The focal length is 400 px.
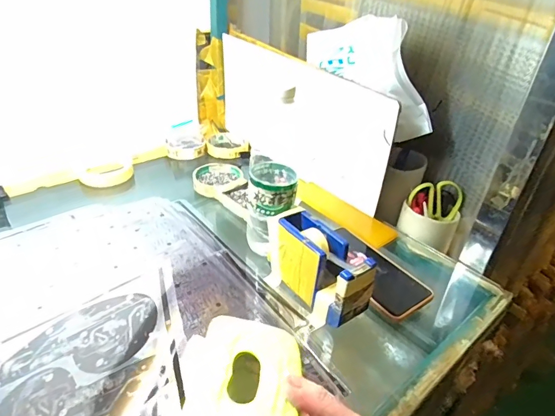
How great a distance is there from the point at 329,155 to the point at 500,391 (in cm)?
108.7

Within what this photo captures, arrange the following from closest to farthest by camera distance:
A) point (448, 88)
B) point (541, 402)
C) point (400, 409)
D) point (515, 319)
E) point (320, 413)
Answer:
point (320, 413), point (400, 409), point (448, 88), point (515, 319), point (541, 402)

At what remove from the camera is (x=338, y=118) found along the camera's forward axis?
24.55 inches

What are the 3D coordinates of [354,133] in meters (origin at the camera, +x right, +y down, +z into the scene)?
(0.118, -0.114, 0.604)

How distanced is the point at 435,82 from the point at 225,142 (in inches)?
17.19

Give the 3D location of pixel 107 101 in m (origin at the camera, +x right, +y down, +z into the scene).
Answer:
(-0.330, -0.208, 0.771)

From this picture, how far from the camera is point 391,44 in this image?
1.740 ft

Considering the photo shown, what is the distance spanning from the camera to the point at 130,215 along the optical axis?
599 millimetres

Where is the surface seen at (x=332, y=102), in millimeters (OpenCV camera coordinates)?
(87, -166, 624)

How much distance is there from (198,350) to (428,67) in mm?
557

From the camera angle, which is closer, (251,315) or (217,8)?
(251,315)

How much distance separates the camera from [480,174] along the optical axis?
57.8cm

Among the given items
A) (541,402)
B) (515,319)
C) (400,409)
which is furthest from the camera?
(541,402)

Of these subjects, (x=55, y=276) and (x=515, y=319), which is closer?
(x=55, y=276)

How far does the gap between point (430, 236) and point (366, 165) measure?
14.4 cm

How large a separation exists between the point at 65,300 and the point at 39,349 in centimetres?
13.0

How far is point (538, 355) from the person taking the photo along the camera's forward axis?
1.20 metres

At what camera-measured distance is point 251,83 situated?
30.12 inches

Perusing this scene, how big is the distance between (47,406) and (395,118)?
0.48 metres

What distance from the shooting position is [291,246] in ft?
1.50

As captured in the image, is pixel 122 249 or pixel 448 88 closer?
pixel 122 249

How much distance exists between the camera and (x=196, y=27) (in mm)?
776

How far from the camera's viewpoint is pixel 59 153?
2.377 feet
